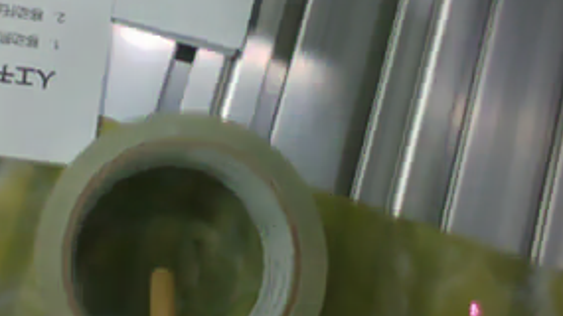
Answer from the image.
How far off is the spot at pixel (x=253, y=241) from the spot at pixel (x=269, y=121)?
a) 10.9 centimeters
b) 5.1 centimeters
b
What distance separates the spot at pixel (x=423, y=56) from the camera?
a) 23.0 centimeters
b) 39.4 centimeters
b
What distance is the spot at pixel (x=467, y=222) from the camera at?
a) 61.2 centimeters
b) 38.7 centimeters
b
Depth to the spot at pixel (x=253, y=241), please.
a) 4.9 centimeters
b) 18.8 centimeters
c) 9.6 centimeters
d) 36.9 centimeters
d
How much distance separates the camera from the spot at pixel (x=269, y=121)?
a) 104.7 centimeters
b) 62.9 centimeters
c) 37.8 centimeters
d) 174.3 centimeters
c
